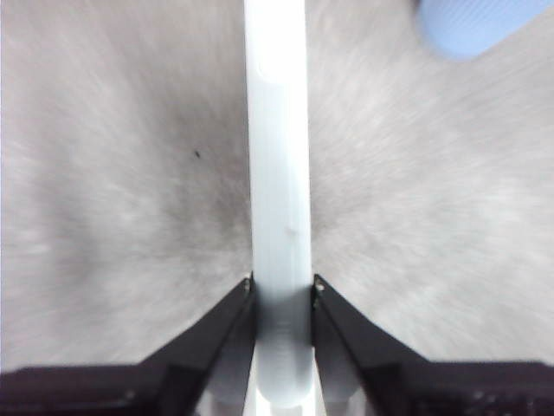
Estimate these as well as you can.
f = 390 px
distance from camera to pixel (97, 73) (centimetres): 25.1
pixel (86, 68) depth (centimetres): 25.1
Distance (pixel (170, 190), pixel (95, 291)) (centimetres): 7.2
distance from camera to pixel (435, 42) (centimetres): 26.5
